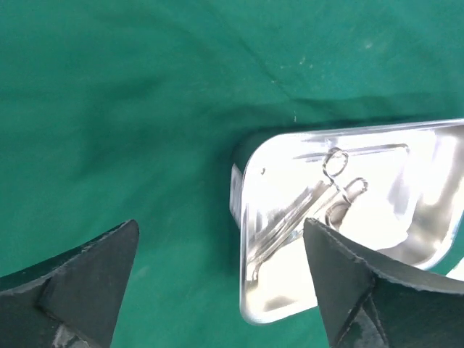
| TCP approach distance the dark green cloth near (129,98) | 8 cm |
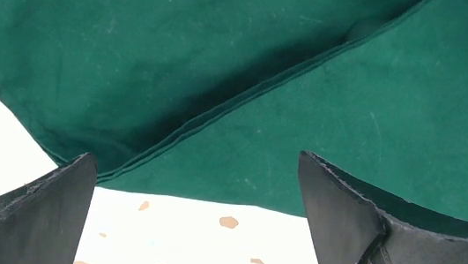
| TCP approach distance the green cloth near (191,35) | 11 cm |
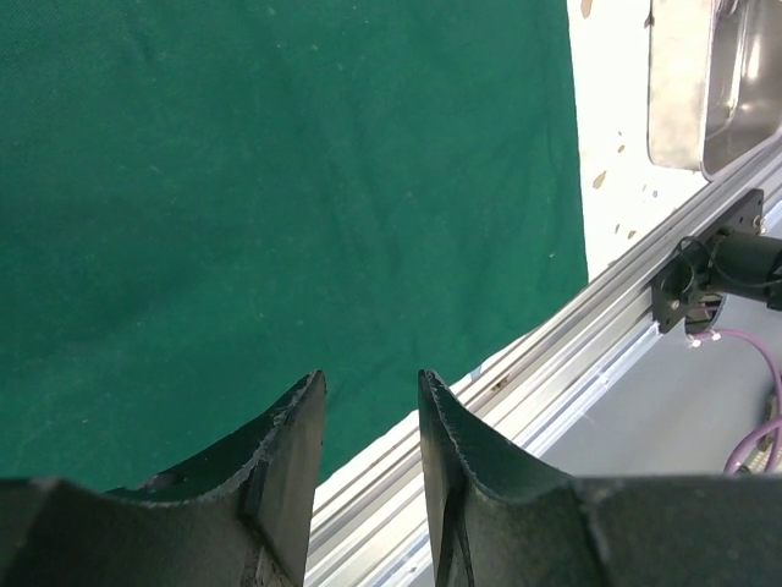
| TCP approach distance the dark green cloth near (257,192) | 10 cm |
